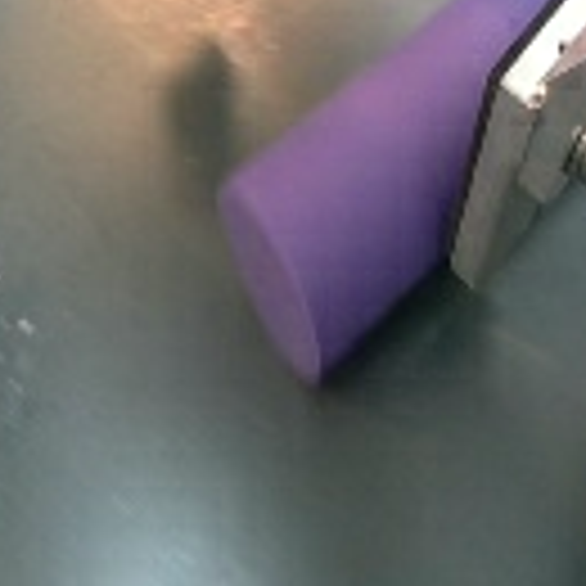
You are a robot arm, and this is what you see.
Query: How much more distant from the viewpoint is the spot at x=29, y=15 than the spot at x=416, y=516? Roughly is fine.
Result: 2 inches
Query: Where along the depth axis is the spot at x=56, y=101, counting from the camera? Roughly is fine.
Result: 7 inches
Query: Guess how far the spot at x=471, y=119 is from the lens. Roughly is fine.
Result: 5 inches
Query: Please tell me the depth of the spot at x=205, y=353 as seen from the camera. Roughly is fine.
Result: 6 inches
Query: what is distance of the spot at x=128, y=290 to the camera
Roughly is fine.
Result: 6 inches
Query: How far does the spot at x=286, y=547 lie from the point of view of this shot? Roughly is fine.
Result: 5 inches
